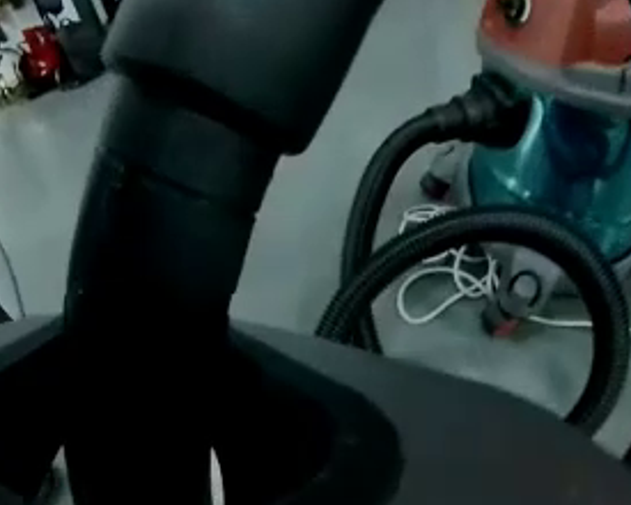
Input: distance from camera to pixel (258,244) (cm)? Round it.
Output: Close to 73 centimetres.
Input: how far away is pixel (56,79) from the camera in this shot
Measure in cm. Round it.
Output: 175 centimetres or so.
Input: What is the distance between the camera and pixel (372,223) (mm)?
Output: Around 474 millimetres.
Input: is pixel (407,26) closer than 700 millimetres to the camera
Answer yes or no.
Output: No.
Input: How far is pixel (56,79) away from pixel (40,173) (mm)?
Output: Close to 1387 millimetres.
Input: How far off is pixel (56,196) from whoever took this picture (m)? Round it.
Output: 0.90 metres from the camera.
